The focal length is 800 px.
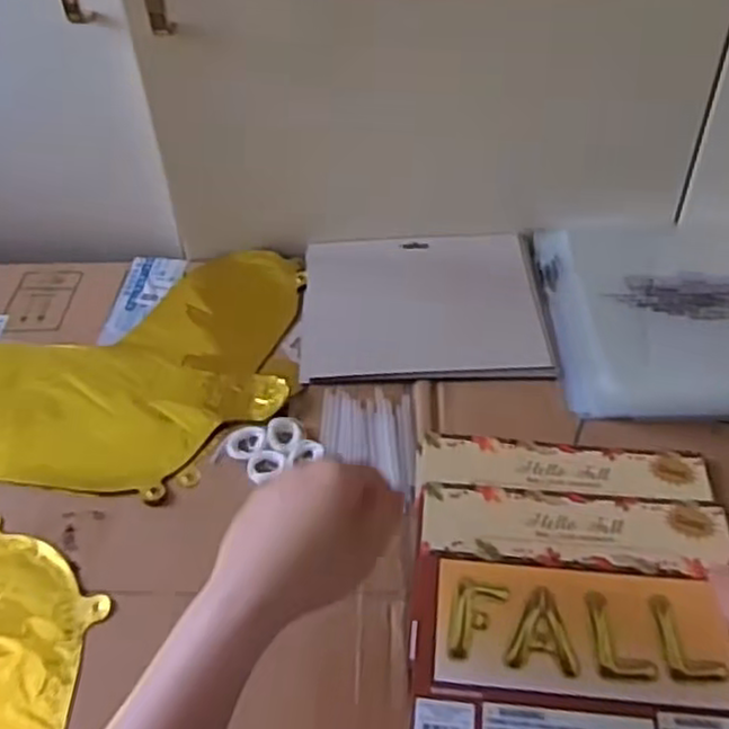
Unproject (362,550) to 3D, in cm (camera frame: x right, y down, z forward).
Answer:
(-0.1, 8.8, 39.9)

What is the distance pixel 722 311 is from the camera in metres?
0.665

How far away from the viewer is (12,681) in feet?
1.629

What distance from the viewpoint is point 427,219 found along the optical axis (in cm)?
73.8

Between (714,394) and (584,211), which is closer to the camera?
(714,394)

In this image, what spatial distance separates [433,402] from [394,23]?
0.315m

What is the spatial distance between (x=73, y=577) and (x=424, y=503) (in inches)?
9.25

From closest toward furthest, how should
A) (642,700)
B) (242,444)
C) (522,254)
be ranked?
(642,700)
(242,444)
(522,254)

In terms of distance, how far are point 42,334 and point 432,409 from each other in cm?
34.5

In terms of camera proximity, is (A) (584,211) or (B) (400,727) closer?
(B) (400,727)

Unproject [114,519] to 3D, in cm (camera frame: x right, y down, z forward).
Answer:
(-17.3, 10.4, 56.6)

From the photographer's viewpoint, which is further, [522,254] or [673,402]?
[522,254]

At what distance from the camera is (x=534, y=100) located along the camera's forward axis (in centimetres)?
68.5

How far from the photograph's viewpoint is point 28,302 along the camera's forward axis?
2.377 ft

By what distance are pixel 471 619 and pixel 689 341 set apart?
0.296 metres

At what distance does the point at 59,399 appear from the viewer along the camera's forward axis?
0.632m

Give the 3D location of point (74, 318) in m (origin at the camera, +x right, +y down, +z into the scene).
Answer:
(-0.256, -0.044, 0.705)

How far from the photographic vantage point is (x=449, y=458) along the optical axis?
0.581 meters

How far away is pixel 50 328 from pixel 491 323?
384 mm

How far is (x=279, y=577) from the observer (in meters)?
0.371

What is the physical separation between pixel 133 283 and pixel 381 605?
388mm

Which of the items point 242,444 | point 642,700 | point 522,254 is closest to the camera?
point 642,700

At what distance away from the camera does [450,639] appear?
1.617 ft
